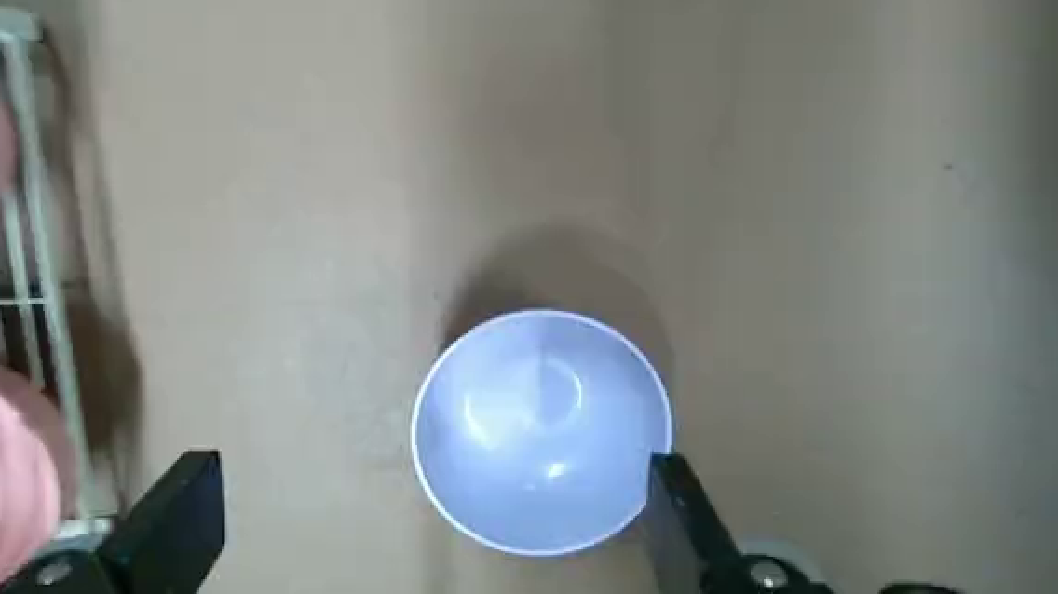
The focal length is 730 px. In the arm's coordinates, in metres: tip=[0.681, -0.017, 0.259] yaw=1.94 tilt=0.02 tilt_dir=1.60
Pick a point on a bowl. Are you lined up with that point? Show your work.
Bowl: at (542, 416)
Spot straight below the gripper: (463, 259)
Gap right in the image ~ 0.045 m
Gap up in the image ~ -0.089 m
Image right, in the arm's axes = (cos(yaw), sin(yaw)) = (cos(1.94), sin(1.94)) = (-0.361, 0.933)
Image up, in the arm's axes = (-sin(yaw), cos(yaw)) = (-0.933, -0.361)
Move = gap right * image right + gap up * image up = 0.045 * (-0.361, 0.933) + (-0.089) * (-0.933, -0.361) = (0.067, 0.074) m
New position = tip + move = (0.681, -0.017) + (0.067, 0.074) = (0.748, 0.057) m
Length of the move = sqrt(0.067**2 + 0.074**2) = 0.100 m
Lined up (within 0.02 m)? 0.100 >= 0.02, so no
